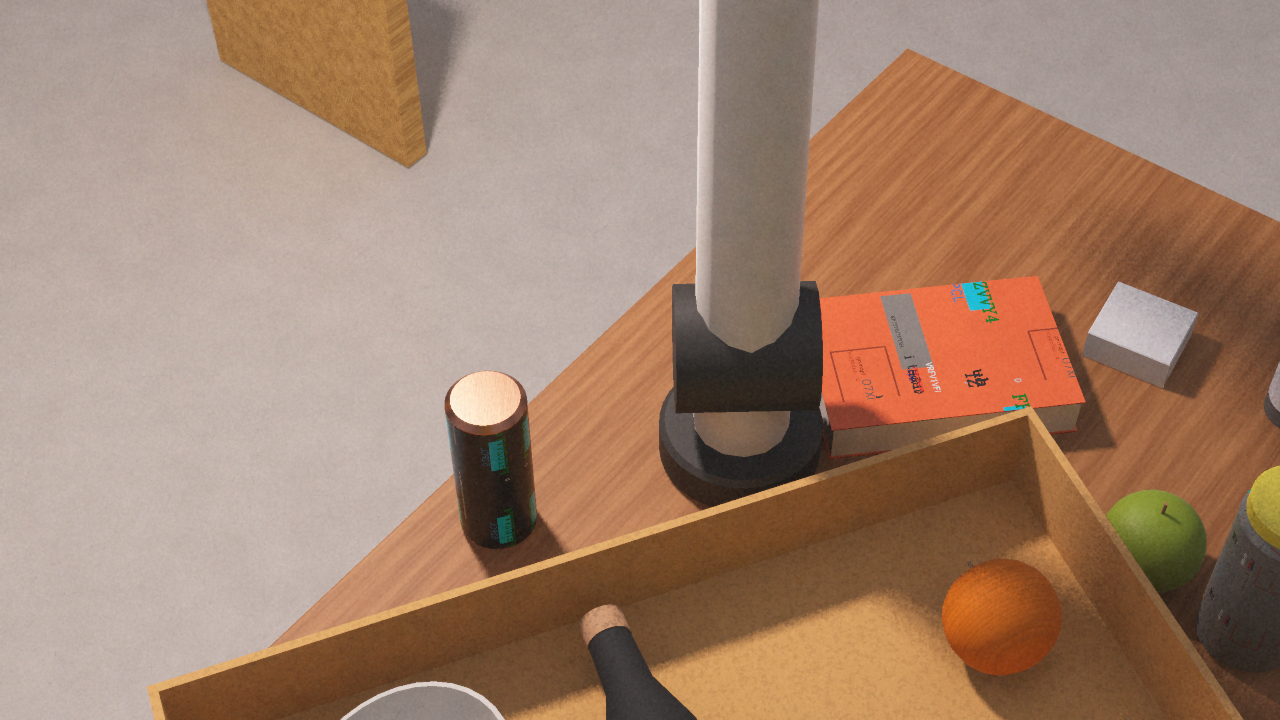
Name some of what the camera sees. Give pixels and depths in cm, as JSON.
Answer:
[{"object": "box", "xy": [1140, 334], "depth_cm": 133.5}, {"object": "book", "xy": [940, 363], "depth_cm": 130.9}]

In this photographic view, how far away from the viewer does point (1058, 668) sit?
3.866 ft

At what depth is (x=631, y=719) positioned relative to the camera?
3.587ft

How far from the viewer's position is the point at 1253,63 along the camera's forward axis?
8.408 ft

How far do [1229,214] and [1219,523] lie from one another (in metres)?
0.31

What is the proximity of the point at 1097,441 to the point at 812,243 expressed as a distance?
27.7 cm

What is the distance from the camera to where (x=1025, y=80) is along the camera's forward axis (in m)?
2.54

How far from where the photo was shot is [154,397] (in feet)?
7.15

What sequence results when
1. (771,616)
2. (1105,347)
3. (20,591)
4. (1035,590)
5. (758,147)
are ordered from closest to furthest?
(758,147), (1035,590), (771,616), (1105,347), (20,591)

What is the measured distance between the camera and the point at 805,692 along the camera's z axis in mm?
1168

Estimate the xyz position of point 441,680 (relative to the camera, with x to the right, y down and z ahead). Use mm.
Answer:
(-128, 207, 1176)

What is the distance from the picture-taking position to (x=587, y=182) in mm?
2416

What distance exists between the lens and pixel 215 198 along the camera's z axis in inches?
94.54

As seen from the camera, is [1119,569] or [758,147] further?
[1119,569]

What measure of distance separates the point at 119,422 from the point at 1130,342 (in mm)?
1280

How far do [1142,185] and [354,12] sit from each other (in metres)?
1.15

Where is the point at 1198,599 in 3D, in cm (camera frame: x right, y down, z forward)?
(37.3, 16.0, 121.6)
